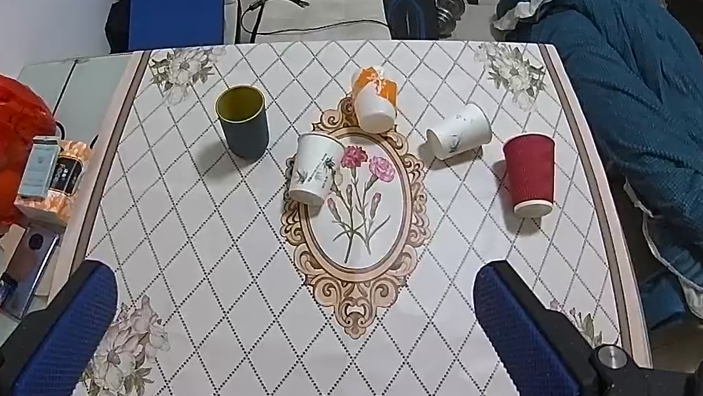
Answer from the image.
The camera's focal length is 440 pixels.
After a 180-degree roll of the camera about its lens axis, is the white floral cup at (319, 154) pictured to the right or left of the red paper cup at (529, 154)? right
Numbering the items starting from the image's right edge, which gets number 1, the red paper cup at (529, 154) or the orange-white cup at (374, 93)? the red paper cup
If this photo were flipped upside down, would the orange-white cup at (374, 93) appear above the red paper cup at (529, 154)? no
